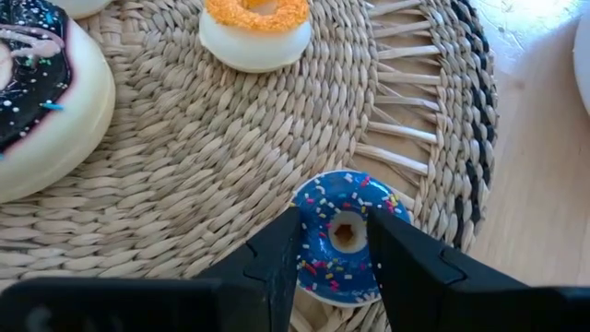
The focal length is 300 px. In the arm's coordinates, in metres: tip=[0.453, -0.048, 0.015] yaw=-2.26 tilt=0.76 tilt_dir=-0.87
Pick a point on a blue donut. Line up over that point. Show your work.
Blue donut: pixel (333, 198)
Going straight down, the gripper lands at: (322, 222)
Error right in the image ≈ 0.003 m
Error up in the image ≈ 0.009 m
Image right, in the arm's axes = (cos(yaw), sin(yaw)) = (cos(-2.26), sin(-2.26)) = (-0.636, -0.772)
Image up, in the arm's axes = (-sin(yaw), cos(yaw)) = (0.772, -0.636)
Move = error right × image right + error up × image up = 0.003 × (-0.636, -0.772) + 0.009 × (0.772, -0.636) = (0.005, -0.008) m
New position = tip + move = (0.453, -0.048) + (0.005, -0.008) = (0.458, -0.056) m
Length of the move = √(0.005² + (-0.008)²) = 0.009 m
Lined up to begin with (within 0.02 m)? 0.009 < 0.02, so yes
